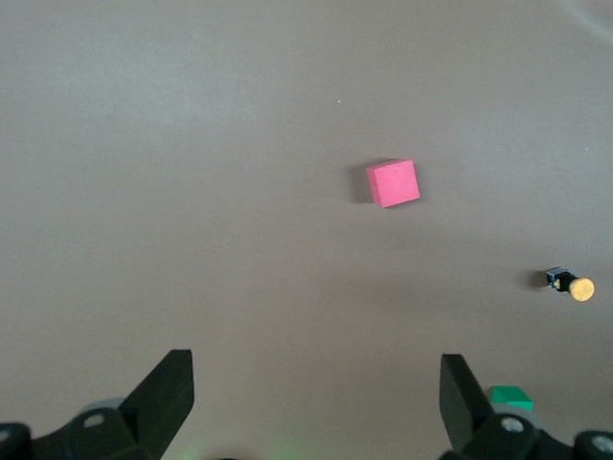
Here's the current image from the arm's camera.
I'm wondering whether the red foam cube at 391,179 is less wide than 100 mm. Yes.
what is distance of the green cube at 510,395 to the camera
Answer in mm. 740 mm.
